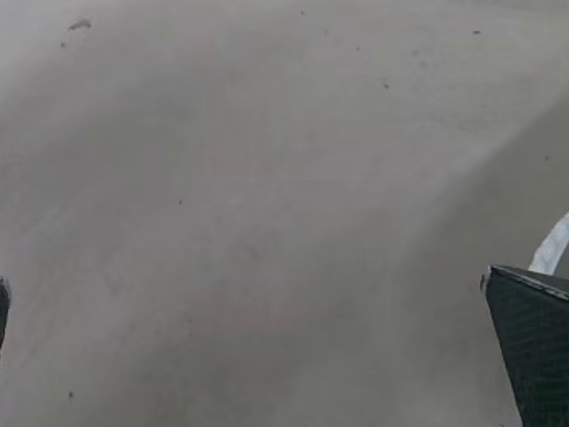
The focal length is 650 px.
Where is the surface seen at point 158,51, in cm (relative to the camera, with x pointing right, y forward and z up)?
(-4.3, 21.7, 5.5)

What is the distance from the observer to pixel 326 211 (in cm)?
18.1

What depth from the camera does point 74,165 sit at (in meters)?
0.188

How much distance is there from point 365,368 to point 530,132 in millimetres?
88

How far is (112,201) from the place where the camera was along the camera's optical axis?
181 mm

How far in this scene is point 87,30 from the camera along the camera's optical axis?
22.4cm

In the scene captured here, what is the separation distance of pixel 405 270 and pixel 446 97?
6.3cm

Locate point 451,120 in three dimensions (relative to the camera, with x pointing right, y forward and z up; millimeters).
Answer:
(48, 199, 27)

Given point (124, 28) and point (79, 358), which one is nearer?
point (79, 358)

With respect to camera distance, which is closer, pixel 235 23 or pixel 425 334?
pixel 425 334

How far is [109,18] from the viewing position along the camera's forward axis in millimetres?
228

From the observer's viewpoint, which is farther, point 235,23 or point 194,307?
point 235,23

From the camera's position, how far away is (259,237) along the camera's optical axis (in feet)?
0.576

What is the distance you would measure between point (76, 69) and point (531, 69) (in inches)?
5.72

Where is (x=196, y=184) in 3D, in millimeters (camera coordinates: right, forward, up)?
(-26, 185, 8)

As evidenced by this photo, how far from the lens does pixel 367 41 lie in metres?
0.220

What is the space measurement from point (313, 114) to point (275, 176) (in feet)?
0.088

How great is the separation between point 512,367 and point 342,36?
147 millimetres

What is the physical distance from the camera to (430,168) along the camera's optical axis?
0.620ft

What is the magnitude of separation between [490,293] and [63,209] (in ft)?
0.396

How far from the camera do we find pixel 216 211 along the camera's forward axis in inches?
7.09
